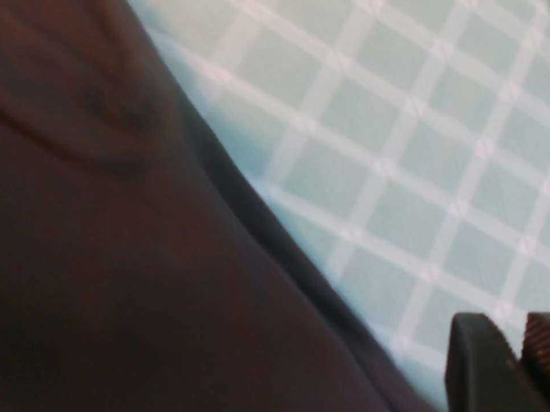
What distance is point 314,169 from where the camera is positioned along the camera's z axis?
0.25 m

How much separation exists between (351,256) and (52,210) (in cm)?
13.3

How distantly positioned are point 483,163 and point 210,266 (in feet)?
0.51

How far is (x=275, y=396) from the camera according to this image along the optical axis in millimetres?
230

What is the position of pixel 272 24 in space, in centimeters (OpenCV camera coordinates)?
(-0.1, -9.0, 26.0)

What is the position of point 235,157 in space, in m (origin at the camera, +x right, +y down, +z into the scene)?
(-0.018, -0.023, 0.246)

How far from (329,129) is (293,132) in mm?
19

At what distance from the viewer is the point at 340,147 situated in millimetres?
258

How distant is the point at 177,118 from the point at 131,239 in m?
0.06

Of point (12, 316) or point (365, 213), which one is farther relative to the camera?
point (365, 213)

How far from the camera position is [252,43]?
25.6cm

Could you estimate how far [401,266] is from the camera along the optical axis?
256 mm

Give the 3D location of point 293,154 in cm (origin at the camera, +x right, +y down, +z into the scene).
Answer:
(0.9, -2.5, 25.2)

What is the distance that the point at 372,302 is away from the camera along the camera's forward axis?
0.25m

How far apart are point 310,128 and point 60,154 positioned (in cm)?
11.2

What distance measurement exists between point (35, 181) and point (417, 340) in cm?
18.7

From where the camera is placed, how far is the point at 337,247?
0.25 meters

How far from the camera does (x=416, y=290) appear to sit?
256mm

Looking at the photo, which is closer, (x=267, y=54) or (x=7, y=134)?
(x=7, y=134)

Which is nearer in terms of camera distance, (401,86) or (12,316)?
(12,316)

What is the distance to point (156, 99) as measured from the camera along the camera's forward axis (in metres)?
0.24
